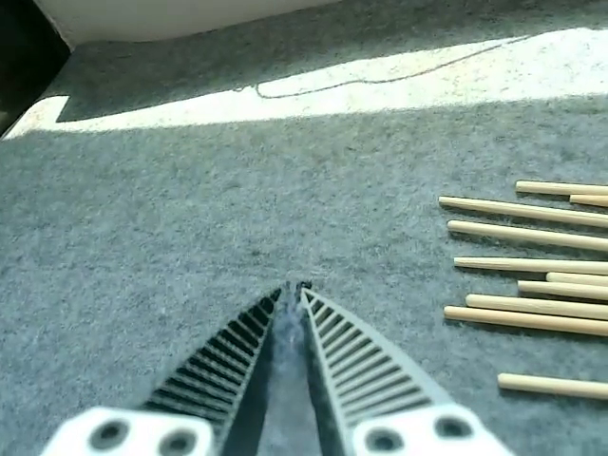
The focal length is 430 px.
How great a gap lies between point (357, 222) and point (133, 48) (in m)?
0.40

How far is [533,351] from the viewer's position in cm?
17.5

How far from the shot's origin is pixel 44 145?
42.1 centimetres

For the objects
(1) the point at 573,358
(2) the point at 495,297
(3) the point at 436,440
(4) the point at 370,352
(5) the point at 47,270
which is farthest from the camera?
(5) the point at 47,270

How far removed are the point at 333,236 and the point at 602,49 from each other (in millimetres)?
208

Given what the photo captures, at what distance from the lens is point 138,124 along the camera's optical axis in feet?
1.28

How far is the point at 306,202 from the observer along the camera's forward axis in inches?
10.42

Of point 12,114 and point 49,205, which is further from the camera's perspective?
point 12,114

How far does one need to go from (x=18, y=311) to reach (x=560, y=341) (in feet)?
1.03

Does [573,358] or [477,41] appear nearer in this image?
[573,358]

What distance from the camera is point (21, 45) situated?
0.51m

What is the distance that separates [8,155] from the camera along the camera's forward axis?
431 millimetres

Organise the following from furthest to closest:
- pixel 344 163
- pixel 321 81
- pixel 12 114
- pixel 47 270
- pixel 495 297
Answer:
pixel 12 114, pixel 321 81, pixel 47 270, pixel 344 163, pixel 495 297

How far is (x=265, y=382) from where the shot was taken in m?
0.11

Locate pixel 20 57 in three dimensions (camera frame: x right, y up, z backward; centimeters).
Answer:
(-33.9, 20.3, -51.1)

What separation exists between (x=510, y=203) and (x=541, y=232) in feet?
0.07

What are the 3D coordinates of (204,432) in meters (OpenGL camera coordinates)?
(-0.017, -0.035, -0.073)

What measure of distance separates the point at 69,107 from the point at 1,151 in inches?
3.22

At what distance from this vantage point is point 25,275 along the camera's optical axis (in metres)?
0.31

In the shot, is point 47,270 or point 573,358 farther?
point 47,270

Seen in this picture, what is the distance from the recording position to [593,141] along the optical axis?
0.746 feet

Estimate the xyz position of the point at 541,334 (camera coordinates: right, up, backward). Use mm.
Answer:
(98, -44, -178)

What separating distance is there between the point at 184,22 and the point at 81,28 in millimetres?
147
